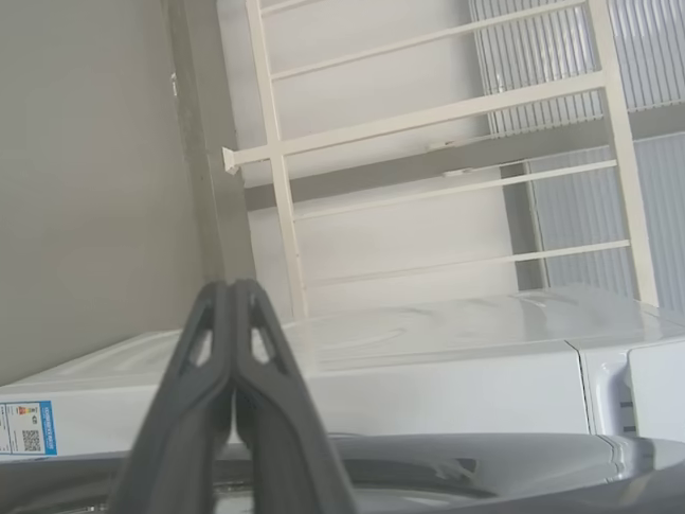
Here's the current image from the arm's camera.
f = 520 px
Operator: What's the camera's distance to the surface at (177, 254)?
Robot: 113.0 cm.
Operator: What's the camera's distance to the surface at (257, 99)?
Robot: 126.0 cm.
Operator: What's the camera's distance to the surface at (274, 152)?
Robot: 119.8 cm.
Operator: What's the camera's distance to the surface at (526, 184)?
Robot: 115.6 cm.
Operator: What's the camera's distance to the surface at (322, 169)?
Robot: 122.5 cm.
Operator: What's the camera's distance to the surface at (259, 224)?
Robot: 127.9 cm.
